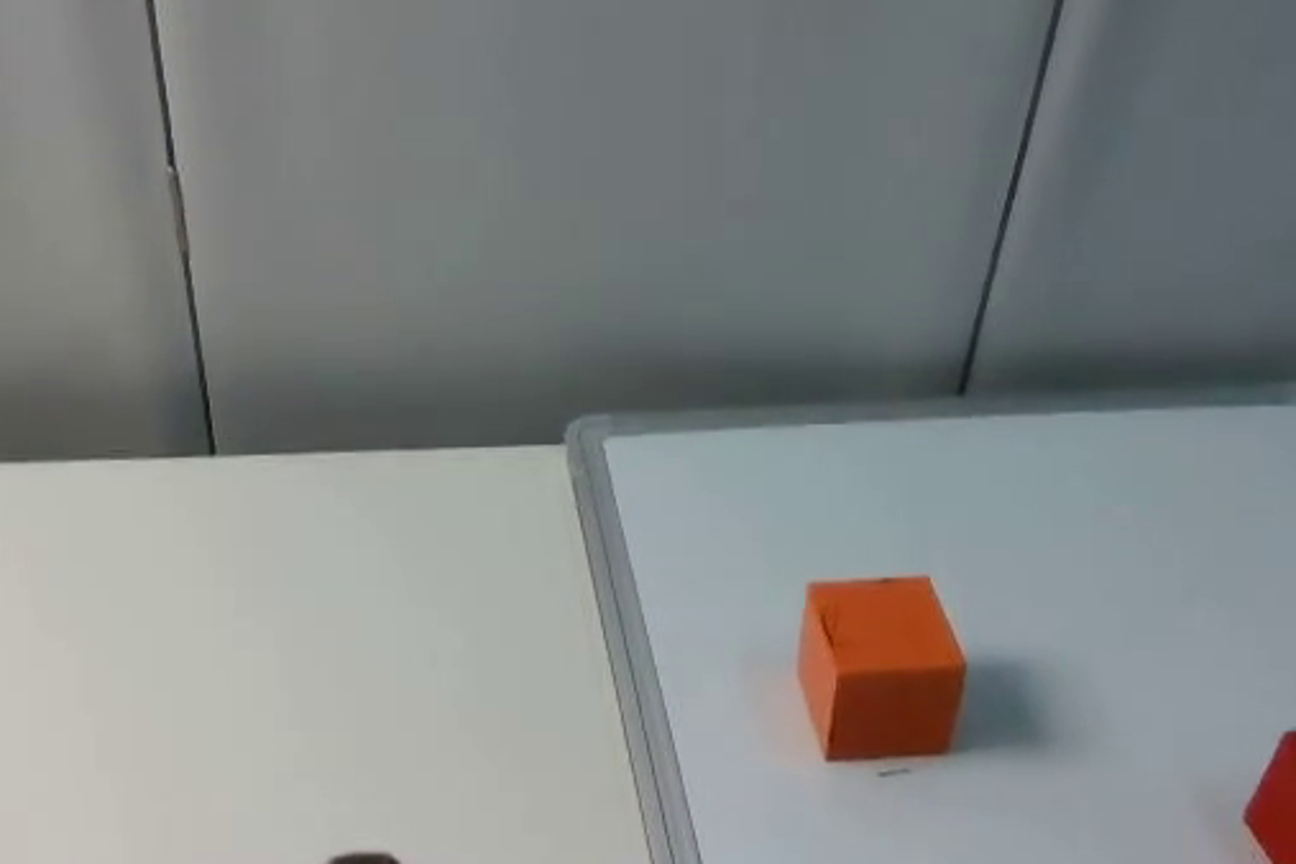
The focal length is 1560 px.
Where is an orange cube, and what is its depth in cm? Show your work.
Pixel: (878, 665)
Endpoints: (881, 581), (881, 757)
Apparent size = 757 - 581 = 176 px
Actual size ~ 6.9 cm
Depth = focal length * actual size / apparent size = 1560 * 6.9 / 176 = 61.2 cm
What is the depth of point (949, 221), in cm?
77.5
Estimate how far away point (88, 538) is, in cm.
74.2
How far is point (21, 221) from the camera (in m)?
0.763
